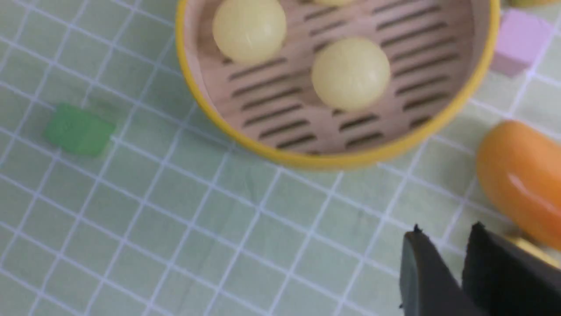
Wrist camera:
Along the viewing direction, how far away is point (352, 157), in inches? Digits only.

10.6

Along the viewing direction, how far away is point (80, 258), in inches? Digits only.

14.4

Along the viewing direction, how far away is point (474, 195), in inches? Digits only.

12.5

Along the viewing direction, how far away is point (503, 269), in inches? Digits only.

3.5

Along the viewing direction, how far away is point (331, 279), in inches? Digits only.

13.0

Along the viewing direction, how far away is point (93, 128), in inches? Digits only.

13.4

